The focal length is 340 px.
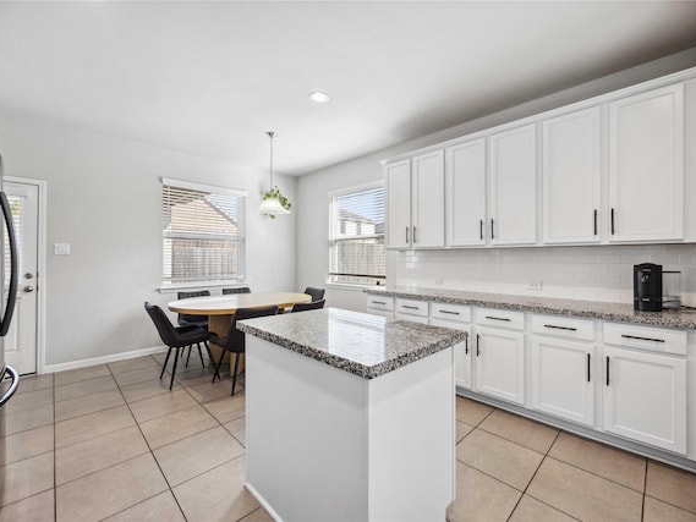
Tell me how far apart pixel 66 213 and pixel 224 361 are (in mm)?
2444

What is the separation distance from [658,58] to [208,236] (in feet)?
17.0

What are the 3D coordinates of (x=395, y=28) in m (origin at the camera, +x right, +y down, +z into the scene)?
(0.31, -1.52, 2.22)

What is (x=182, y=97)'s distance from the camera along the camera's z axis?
10.3 feet

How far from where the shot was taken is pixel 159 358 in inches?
166

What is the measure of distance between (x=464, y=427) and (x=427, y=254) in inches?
78.3

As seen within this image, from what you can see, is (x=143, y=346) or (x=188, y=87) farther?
(x=143, y=346)

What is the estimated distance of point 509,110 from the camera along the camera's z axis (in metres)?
3.35

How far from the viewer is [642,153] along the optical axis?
7.60ft

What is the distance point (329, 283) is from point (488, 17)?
13.1 feet

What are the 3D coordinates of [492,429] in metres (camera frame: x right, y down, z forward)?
(1.07, 1.25, 2.50)

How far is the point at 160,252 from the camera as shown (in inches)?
177

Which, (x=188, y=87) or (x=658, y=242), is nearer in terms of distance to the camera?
(x=658, y=242)

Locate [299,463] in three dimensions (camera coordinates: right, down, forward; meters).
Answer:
(-0.21, 0.87, 1.45)

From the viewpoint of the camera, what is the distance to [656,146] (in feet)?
7.43

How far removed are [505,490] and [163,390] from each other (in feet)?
9.70

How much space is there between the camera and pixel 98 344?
4028mm

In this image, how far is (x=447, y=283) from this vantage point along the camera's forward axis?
150 inches

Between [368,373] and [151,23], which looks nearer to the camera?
[368,373]

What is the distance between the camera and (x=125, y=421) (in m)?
2.63

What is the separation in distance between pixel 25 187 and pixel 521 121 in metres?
4.95

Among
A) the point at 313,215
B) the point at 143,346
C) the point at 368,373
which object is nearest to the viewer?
the point at 368,373

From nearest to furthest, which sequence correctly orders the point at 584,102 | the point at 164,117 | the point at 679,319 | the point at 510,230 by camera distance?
the point at 679,319, the point at 584,102, the point at 510,230, the point at 164,117
